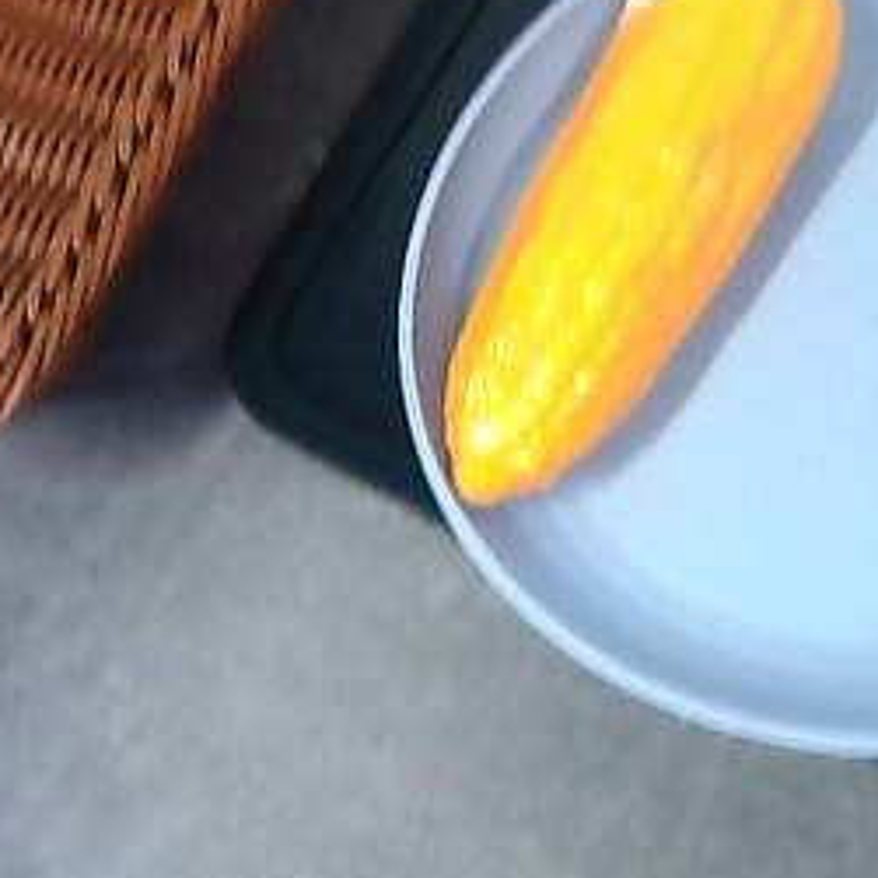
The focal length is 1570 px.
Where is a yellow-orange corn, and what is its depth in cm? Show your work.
Location: (645, 201)
Opposite edges: (539, 168), (732, 268)
Span in pixels = √((732 - 539)² + (268 - 168)²) = 217 px
True span ≈ 4.6 cm
Depth = focal length · true span / span in pixels = 1570 · 4.6 / 217 = 33.3 cm
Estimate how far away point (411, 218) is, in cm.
39.3
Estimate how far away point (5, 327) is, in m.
0.34
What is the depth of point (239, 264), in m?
0.41
